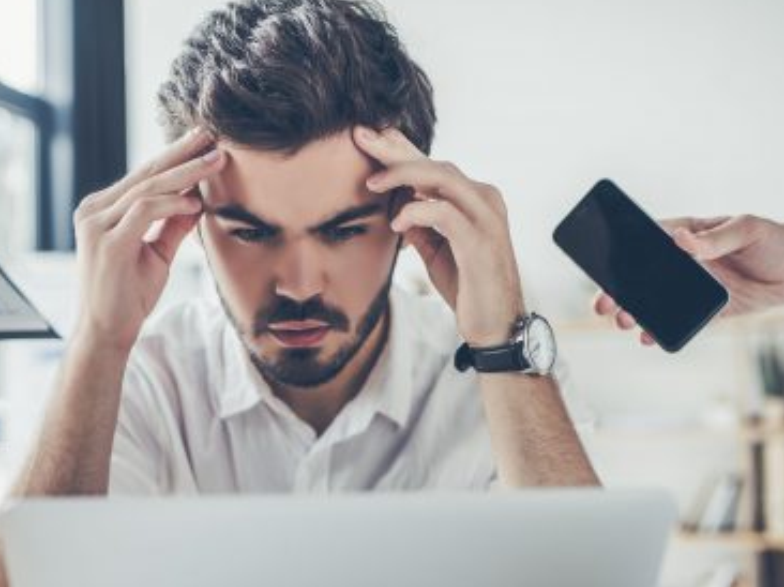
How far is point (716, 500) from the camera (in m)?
3.486
